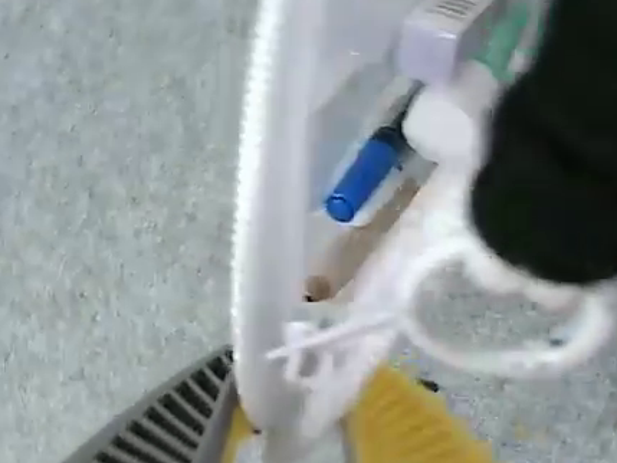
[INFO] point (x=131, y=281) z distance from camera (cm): 35.1
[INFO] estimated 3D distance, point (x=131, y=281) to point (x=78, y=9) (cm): 15.1
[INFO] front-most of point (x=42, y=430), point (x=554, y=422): point (x=554, y=422)
